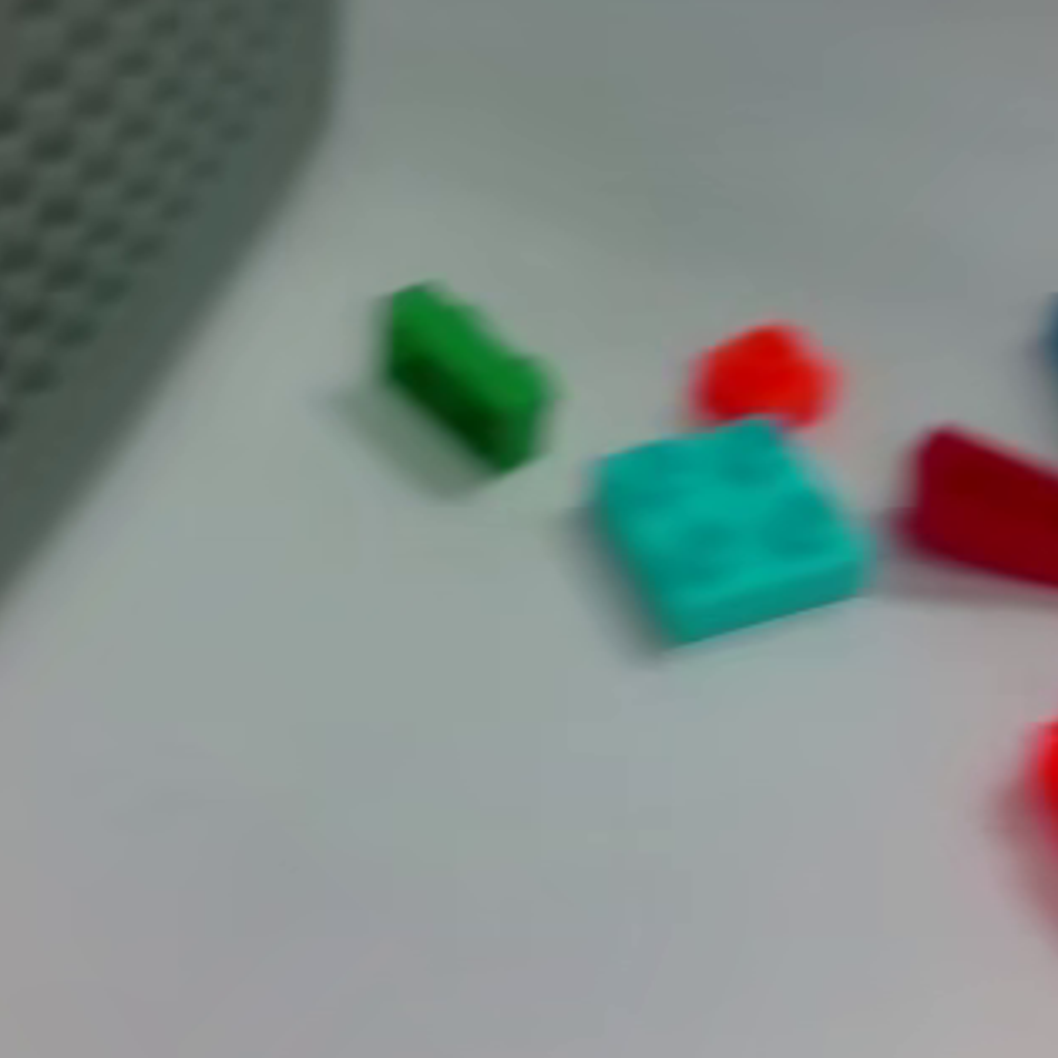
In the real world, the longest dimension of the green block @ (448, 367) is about 0.03 metres.
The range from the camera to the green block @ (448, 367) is 0.32 metres.
